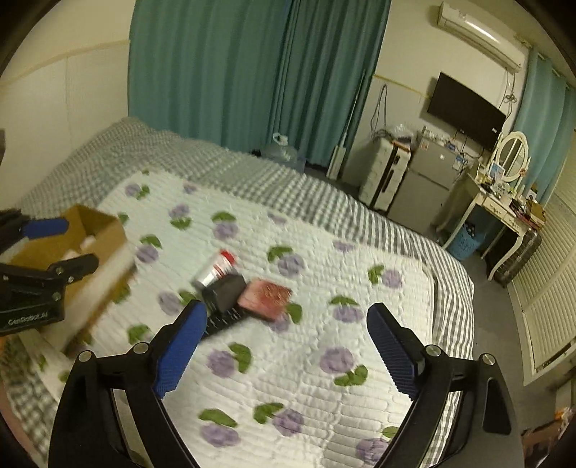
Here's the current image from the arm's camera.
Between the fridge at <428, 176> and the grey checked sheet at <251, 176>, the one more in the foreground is the grey checked sheet.
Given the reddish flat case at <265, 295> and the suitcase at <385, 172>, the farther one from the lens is the suitcase.
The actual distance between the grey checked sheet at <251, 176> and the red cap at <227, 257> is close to 24.0 cm.
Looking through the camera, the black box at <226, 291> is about 31.9 cm away.
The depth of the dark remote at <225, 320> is 30.9 cm.
